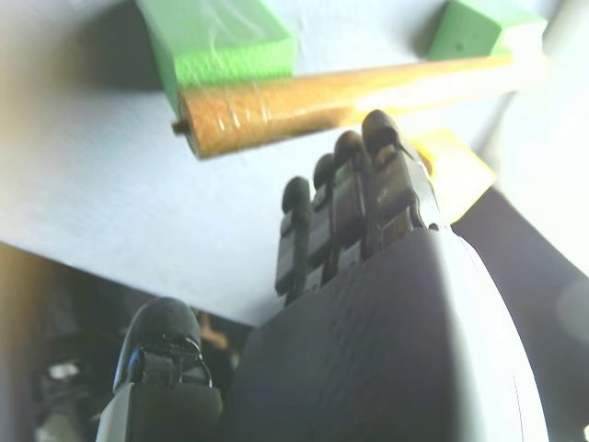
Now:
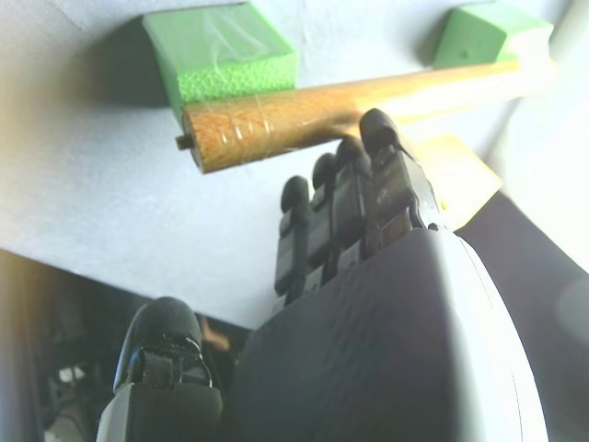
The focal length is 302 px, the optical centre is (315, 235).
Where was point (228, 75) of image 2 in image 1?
[226, 60]
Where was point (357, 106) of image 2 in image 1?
[354, 96]
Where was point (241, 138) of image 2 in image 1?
[239, 126]
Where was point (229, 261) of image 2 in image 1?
[224, 253]
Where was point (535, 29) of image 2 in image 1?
[529, 24]
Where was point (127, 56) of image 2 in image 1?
[122, 41]
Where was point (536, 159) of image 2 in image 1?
[529, 154]
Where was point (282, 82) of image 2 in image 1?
[280, 69]
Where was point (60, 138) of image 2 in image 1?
[54, 124]
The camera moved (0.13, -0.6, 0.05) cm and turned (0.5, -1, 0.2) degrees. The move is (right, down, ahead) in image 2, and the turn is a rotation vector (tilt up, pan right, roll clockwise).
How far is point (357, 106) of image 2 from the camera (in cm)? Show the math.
Match in image 1: (354, 96)
Lens distortion: small
Corrected for the turn = (354, 96) rotated by (-0.5, 1, -0.2) degrees = (359, 99)
Disparity in y = 99 − 106 = -7 px, too small to triangulate
Depth ≈ 16.4 cm
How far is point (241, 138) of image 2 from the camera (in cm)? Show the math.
Match in image 1: (239, 126)
Lens distortion: small
Corrected for the turn = (239, 126) rotated by (-0.5, 1, -0.2) degrees = (244, 130)
Disparity in y = 130 − 138 = -8 px, too small to triangulate
Depth ≈ 14.0 cm
